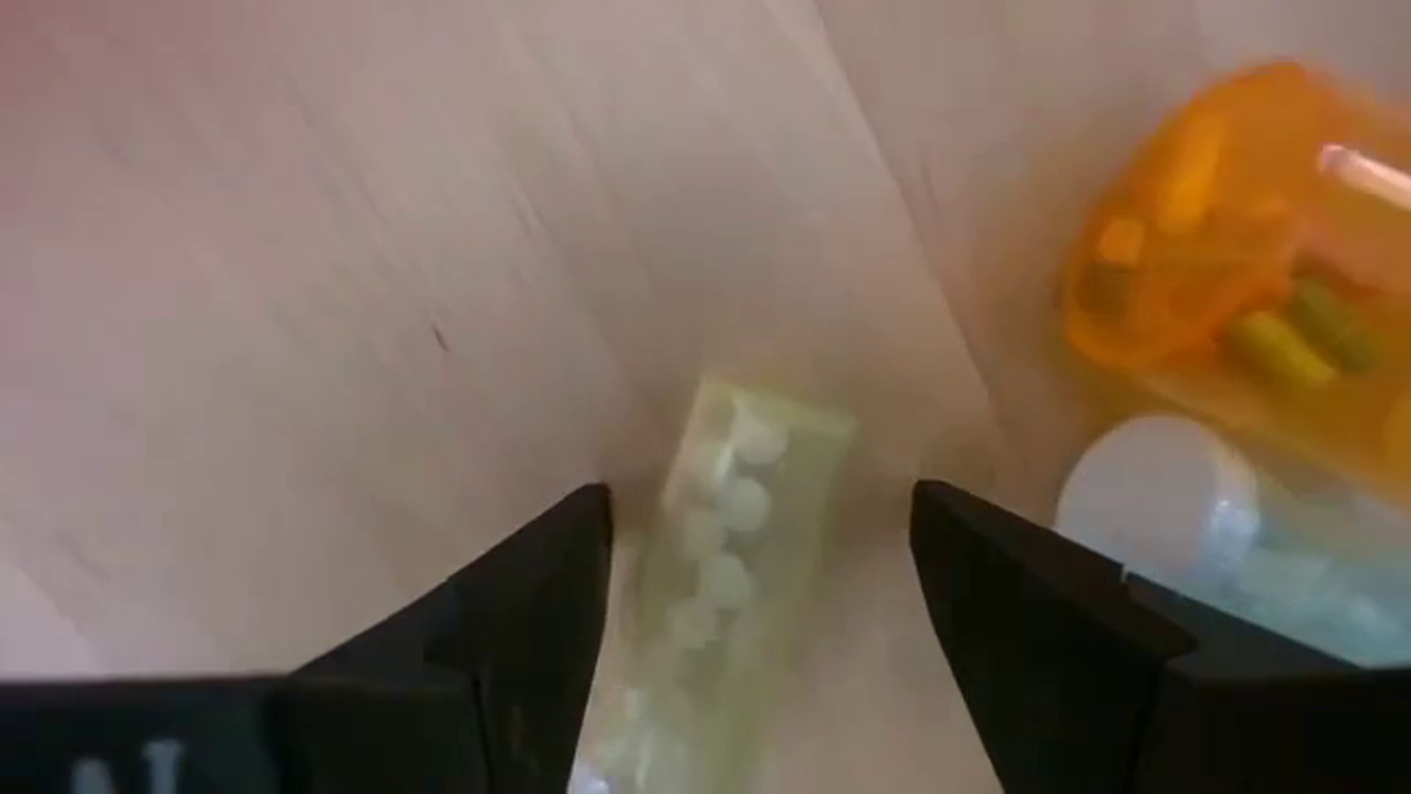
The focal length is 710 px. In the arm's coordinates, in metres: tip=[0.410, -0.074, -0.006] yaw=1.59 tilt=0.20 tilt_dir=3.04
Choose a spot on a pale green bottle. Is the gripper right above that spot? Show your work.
Pale green bottle: pixel (717, 541)
Where the gripper would land: (773, 518)
Gap right in the image ≈ -0.008 m
Gap up in the image ≈ -0.003 m
Image right, in the arm's axes = (cos(yaw), sin(yaw)) = (cos(1.59), sin(1.59)) = (-0.019, 1.000)
Image up, in the arm's axes = (-sin(yaw), cos(yaw)) = (-1.000, -0.019)
Move = gap right × image right + gap up × image up = -0.008 × (-0.019, 1.000) + (-0.003) × (-1.000, -0.019) = (0.003, -0.008) m
Goal = tip + move = (0.410, -0.074) + (0.003, -0.008) = (0.413, -0.082) m
Distance to move = √(0.003² + (-0.008)²) = 0.009 m
Lined up (within 0.02 m)? 0.009 < 0.02, so yes
